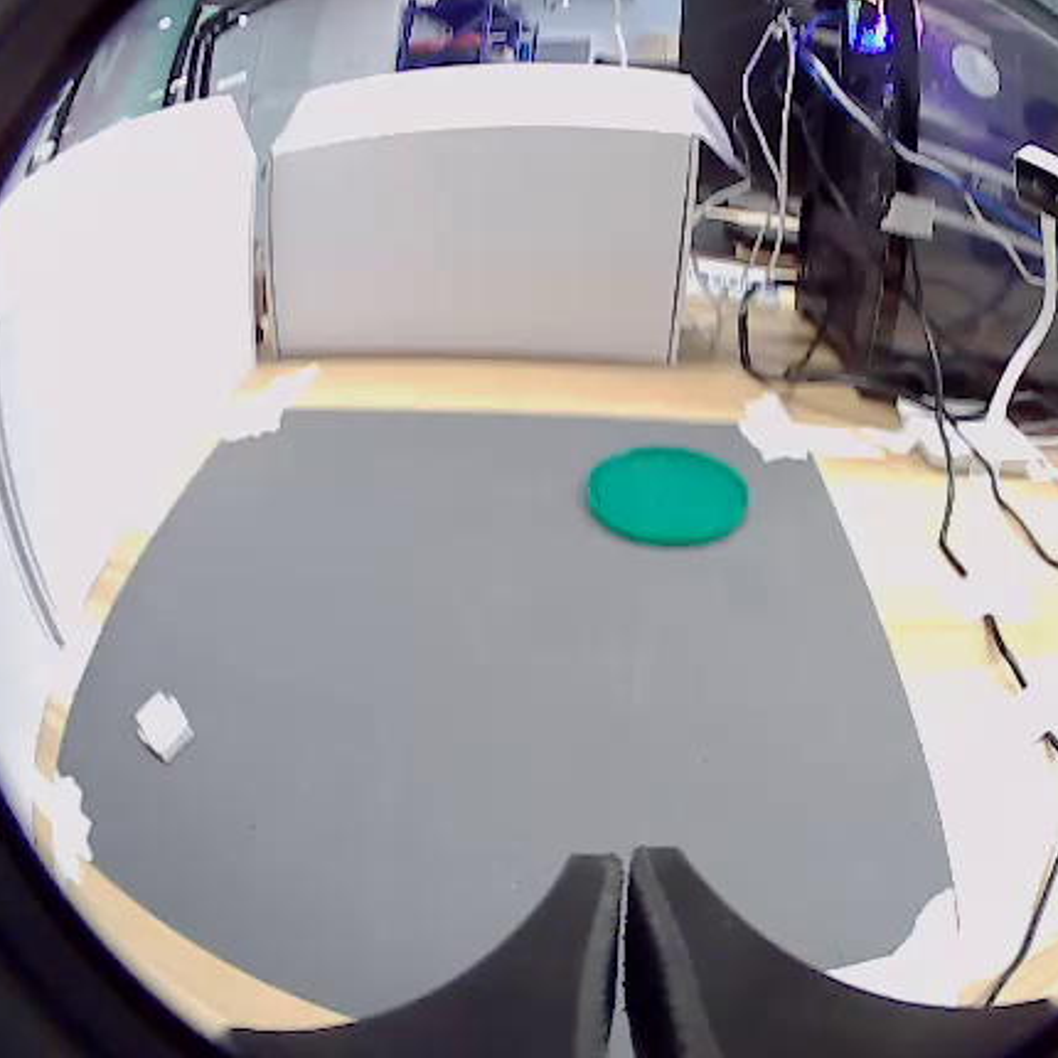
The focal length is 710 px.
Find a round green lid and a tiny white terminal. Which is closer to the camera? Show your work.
Round green lid: at (668, 493), depth ~ 37.8 cm
Tiny white terminal: at (161, 729), depth ~ 19.6 cm
Depths: 19.6 < 37.8
Closer to the camera: tiny white terminal
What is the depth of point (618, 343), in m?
0.529
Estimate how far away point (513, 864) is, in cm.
19.2
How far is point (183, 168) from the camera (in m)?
0.310
